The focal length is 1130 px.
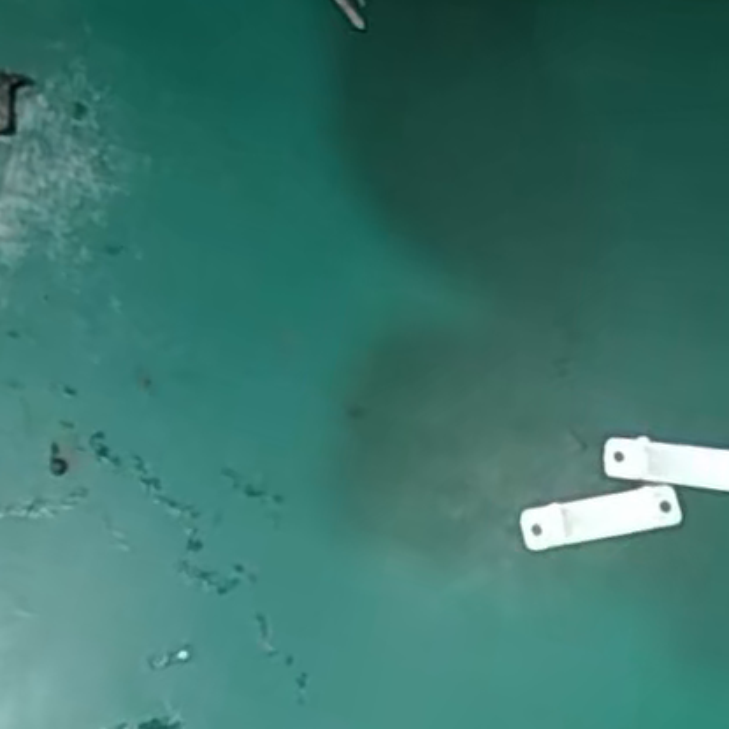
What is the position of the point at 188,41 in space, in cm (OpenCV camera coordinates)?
(-4.8, -8.9, 30.3)

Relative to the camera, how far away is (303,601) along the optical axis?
265 mm

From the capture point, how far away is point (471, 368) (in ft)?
0.923

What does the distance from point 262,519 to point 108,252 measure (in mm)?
79

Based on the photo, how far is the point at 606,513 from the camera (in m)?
0.267

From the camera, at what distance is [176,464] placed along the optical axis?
26.9 cm

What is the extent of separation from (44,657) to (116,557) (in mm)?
27

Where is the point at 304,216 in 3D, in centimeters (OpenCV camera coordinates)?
(-1.5, -3.8, 28.6)

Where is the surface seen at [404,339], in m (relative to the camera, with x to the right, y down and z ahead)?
(0.010, -0.006, 0.279)

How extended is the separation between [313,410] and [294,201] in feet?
0.180

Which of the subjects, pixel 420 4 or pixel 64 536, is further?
pixel 420 4

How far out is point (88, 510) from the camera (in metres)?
0.265

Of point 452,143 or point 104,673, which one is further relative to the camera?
point 452,143

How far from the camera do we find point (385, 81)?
0.295m

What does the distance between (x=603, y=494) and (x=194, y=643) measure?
10.1 cm

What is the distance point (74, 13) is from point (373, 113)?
88mm

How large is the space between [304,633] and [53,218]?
4.79 inches

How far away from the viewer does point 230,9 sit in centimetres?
30.4

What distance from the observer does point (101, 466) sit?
26.8 cm

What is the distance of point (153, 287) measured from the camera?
282 mm

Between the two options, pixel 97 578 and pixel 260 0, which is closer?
pixel 97 578
